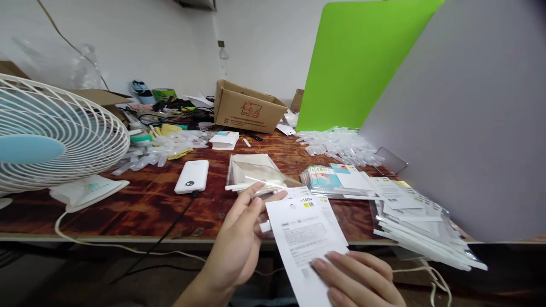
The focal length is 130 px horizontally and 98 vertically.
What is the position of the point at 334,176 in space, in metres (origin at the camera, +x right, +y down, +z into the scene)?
(0.192, 0.088, 0.407)

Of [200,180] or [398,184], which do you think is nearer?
[200,180]

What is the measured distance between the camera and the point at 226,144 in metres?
0.571

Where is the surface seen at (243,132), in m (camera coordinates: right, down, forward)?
(-0.153, -0.164, 0.722)

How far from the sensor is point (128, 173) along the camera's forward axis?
0.408 metres

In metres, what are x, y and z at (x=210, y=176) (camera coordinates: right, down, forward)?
(-0.195, 0.091, 0.426)

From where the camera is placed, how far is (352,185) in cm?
38.1

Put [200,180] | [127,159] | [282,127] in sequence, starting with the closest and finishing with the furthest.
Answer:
1. [200,180]
2. [127,159]
3. [282,127]

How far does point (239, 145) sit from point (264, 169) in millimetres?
352

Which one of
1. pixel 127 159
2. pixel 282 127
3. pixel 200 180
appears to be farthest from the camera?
pixel 282 127

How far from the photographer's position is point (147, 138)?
1.681 ft

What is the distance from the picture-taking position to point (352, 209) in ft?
1.154

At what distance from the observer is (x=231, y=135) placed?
2.024 ft

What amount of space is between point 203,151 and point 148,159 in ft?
0.558

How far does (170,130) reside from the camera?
55.1cm

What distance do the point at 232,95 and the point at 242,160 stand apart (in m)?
0.349

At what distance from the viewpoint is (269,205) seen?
0.643 feet

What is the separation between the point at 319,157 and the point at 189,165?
0.487 meters

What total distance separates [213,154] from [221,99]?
29.3 cm

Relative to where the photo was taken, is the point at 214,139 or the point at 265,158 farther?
the point at 214,139

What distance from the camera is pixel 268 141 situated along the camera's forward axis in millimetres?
663

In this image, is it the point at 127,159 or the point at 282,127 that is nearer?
the point at 127,159

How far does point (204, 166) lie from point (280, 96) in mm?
1780
